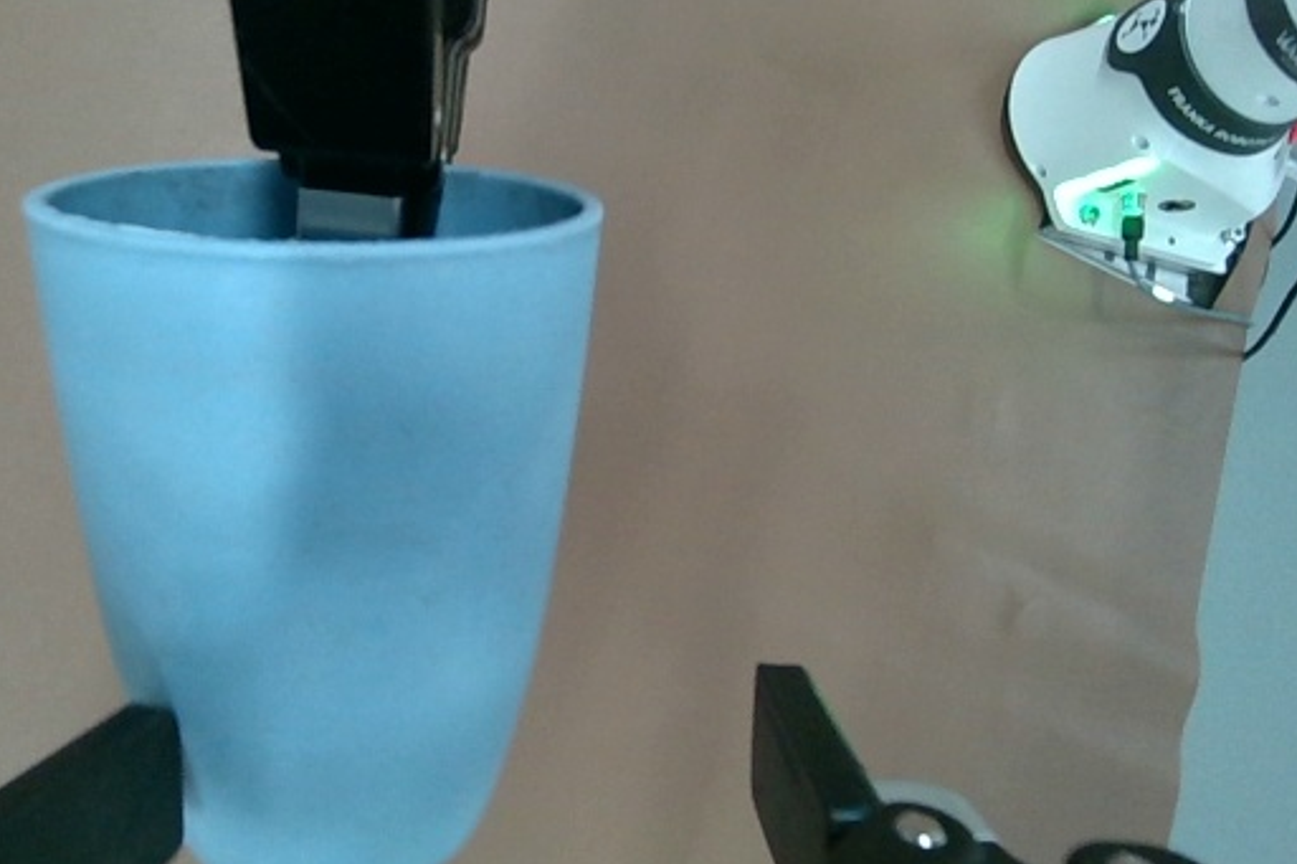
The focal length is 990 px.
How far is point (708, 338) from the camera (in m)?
0.656
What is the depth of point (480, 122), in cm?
64.0
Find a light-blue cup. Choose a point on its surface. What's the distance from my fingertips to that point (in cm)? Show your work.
Where the fingertips would meet: at (463, 724), depth ≈ 16.4 cm
Light-blue cup: at (317, 429), depth ≈ 13.0 cm
Ahead = object depth - fingertip depth = 13.0 - 16.4 = -3.4 cm
Right of the fingertips ≈ -1.7 cm
Down from the fingertips ≈ -5.2 cm
Total distance = sqrt(ahead^2 + right^2 + down^2) = sqrt((-3.4)^2 + (-1.7)^2 + (-5.2)^2) = 6.4 cm
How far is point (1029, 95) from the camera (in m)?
0.730
